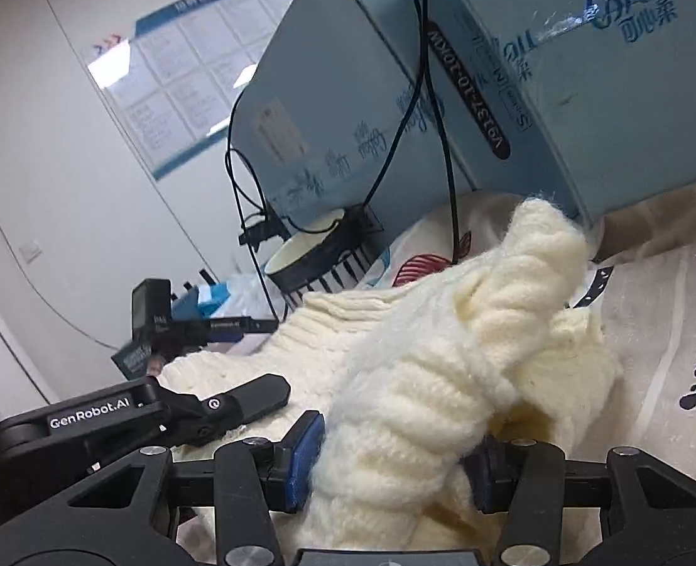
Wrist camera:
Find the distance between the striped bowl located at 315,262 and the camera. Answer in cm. 46.1
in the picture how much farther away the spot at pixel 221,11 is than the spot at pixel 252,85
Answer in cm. 148.3
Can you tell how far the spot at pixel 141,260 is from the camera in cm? 184.3
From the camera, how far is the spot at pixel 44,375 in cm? 162.3
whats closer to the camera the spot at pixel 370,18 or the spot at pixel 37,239 spot at pixel 370,18
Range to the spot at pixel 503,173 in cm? 31.7
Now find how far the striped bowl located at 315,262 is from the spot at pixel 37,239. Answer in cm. 174.8
